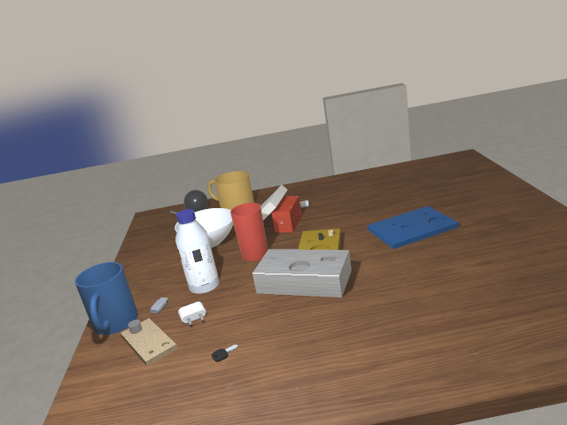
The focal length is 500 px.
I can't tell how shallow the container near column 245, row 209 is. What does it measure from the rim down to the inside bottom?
around 0.094 m
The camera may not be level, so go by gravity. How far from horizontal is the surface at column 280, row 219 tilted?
around 90 degrees
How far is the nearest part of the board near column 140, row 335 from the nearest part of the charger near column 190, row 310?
around 0.033 m
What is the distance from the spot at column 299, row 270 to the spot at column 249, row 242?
around 0.141 m
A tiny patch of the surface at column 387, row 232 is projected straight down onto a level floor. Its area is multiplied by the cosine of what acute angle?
around 1 degree
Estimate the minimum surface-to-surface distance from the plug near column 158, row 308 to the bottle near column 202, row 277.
around 0.040 m
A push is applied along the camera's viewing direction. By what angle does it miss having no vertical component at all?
around 24 degrees
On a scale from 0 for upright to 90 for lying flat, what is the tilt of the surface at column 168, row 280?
around 90 degrees
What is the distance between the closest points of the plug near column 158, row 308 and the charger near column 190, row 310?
around 0.042 m
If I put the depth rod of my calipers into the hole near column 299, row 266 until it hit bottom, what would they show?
around 0.007 m
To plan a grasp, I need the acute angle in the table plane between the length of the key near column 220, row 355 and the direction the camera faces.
around 62 degrees
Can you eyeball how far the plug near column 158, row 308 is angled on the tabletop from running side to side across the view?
around 73 degrees
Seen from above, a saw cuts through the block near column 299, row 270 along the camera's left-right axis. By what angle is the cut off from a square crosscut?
around 68 degrees
